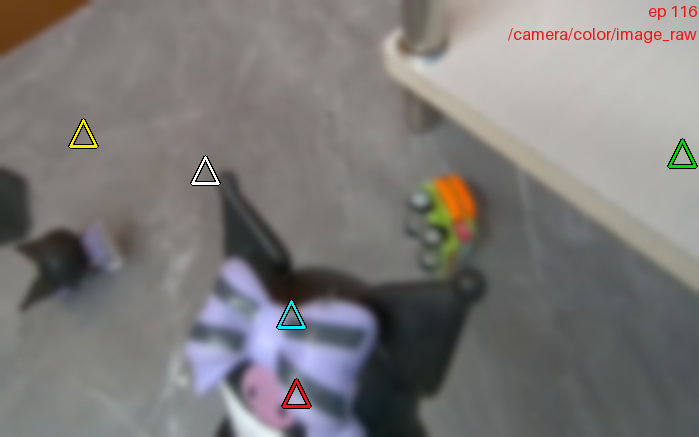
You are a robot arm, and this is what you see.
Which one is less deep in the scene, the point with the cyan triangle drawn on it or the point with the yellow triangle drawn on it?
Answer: the point with the cyan triangle drawn on it
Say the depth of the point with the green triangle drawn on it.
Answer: approx. 217 mm
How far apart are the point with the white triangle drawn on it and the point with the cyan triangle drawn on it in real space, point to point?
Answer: approx. 284 mm
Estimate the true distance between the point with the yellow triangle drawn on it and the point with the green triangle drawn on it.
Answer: approx. 407 mm
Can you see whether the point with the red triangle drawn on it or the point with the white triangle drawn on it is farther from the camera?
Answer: the point with the white triangle drawn on it
